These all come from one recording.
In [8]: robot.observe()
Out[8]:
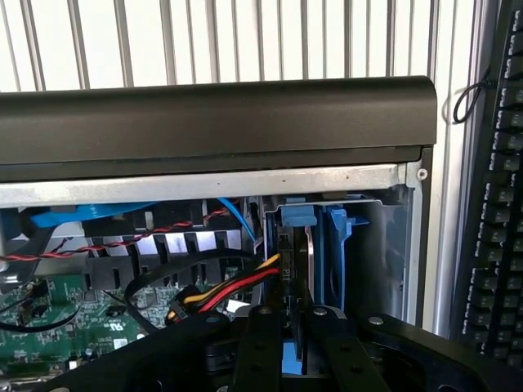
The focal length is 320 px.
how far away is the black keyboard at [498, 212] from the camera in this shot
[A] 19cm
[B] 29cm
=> B
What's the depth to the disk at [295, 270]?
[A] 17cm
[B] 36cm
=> A
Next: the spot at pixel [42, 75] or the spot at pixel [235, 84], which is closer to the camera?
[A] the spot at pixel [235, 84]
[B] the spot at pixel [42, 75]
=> A
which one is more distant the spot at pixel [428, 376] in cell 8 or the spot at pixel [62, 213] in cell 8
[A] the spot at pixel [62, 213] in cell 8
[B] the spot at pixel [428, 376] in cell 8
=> A
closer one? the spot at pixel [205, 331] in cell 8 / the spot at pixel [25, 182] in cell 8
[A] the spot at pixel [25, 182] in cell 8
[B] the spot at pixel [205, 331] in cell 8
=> B
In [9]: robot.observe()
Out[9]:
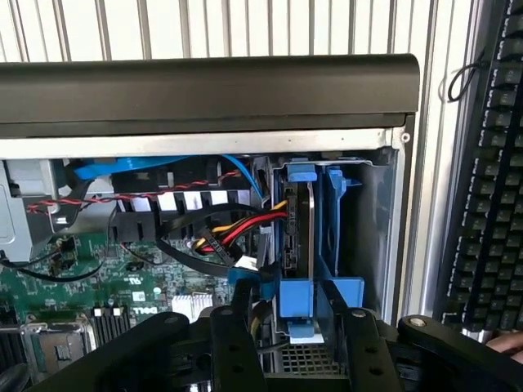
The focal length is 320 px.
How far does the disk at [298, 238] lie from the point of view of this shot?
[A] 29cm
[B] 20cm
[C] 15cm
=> B
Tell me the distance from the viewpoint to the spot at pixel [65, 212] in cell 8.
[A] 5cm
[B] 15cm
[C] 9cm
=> B
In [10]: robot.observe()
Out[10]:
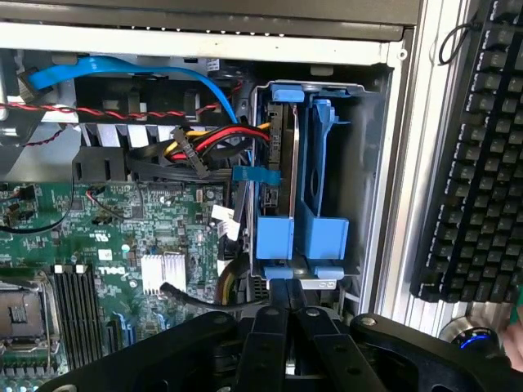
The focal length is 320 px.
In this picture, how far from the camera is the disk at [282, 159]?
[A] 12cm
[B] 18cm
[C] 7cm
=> B
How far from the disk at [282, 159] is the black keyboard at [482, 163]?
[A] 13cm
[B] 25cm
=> B
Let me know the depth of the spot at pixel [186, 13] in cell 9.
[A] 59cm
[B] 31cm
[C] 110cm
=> B
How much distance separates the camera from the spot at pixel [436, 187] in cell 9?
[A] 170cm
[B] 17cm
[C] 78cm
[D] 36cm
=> D
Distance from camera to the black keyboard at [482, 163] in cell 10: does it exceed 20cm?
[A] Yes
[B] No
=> A
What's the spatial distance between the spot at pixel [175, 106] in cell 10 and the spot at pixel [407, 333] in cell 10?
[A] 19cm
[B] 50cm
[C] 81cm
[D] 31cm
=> A
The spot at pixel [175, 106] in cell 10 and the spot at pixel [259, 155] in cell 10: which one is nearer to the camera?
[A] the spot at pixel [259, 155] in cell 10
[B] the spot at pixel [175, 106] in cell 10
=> A
